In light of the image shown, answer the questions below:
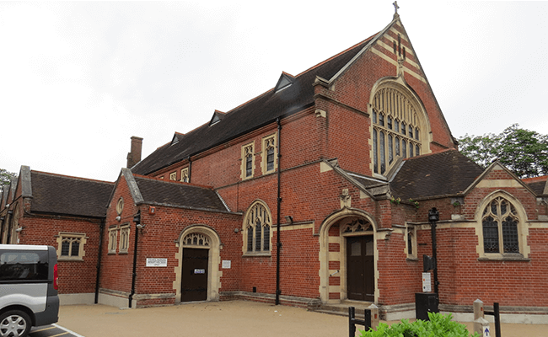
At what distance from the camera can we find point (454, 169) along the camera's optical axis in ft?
50.7

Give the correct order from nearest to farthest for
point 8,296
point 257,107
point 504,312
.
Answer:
point 8,296 → point 504,312 → point 257,107

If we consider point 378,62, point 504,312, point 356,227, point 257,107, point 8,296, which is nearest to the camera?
point 8,296

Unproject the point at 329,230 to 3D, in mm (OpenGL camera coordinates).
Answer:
(2087, -2341, -15695)

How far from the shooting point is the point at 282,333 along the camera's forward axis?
10.8 meters

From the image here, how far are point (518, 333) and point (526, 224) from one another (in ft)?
12.7

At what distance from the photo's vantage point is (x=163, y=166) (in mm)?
28188

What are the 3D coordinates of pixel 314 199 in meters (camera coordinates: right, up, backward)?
(1.56, -1.20, -16.17)

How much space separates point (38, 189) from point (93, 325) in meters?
12.1

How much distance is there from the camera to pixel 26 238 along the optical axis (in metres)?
19.5

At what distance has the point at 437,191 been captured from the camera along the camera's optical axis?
14820mm

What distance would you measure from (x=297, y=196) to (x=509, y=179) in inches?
301

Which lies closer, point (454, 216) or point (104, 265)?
point (454, 216)

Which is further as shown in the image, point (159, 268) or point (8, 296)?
point (159, 268)

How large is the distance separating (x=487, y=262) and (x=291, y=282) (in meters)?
7.08

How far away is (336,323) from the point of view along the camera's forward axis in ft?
39.6

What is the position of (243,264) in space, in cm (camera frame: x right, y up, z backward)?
(-144, -451, -1942)

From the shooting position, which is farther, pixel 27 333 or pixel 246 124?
pixel 246 124

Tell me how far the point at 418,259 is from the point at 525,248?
131 inches

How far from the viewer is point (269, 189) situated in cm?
1864

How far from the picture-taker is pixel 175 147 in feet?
108

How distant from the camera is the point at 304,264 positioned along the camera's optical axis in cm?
1602

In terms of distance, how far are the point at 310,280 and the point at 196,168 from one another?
1172 cm
